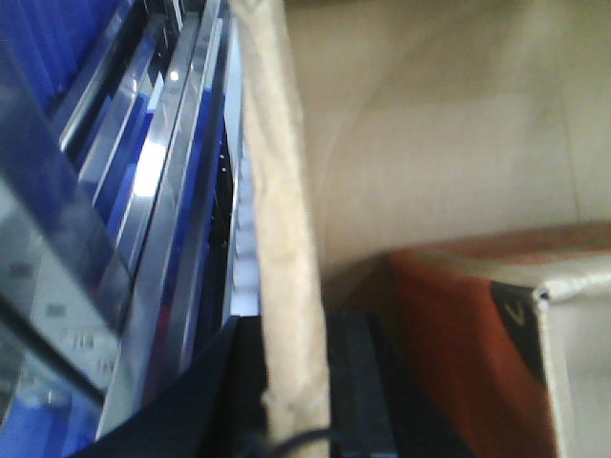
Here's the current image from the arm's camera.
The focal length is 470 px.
which is deeper point (383,366) or point (495,88)
Answer: point (495,88)
So is point (592,116) further from the camera than 160mm, would you say? (yes/no)
Answer: yes
Is it point (161,220) or point (347,292) that's closer to the camera?
Answer: point (347,292)
